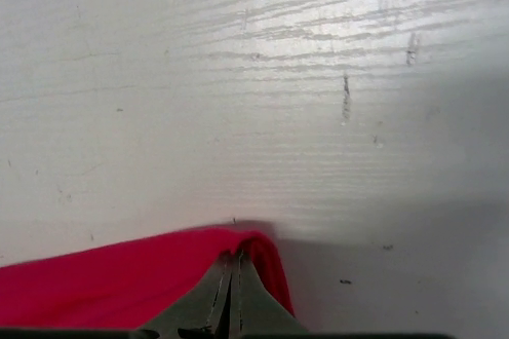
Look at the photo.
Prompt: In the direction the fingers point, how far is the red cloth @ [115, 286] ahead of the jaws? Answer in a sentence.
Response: In the pointing direction, the distance still to close between the jaws and the red cloth @ [115, 286] is 0.016 m.

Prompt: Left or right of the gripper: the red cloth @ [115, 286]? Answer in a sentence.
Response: Horizontally, the red cloth @ [115, 286] is offset from the gripper to the left.

